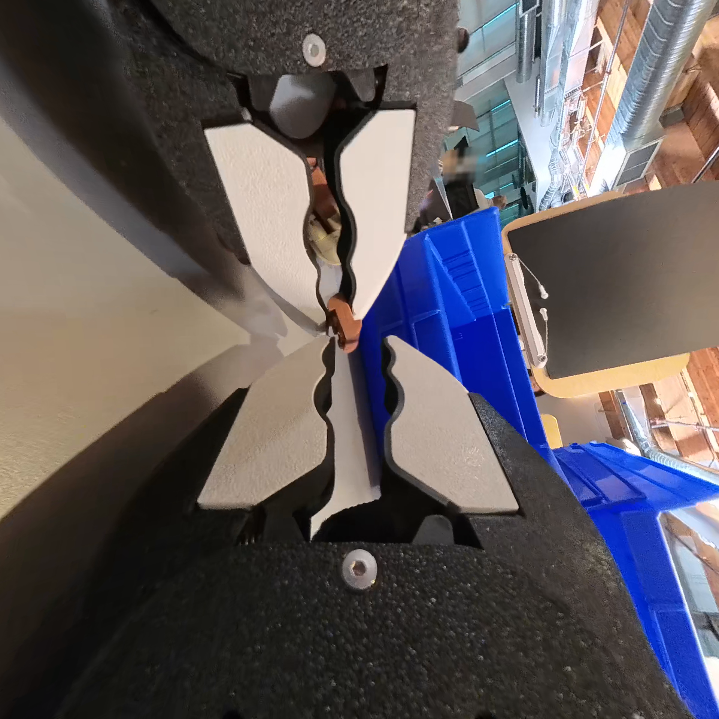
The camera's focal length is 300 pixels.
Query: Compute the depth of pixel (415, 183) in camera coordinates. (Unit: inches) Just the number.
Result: 4.4
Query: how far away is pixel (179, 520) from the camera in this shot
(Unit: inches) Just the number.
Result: 2.4
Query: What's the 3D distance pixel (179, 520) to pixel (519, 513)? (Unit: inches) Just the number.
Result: 2.7
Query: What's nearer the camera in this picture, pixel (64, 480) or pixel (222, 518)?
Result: pixel (222, 518)
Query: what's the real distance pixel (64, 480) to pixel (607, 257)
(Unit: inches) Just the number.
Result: 28.3
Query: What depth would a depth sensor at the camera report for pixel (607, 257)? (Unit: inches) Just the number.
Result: 21.0
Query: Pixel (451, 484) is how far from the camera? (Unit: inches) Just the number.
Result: 2.7
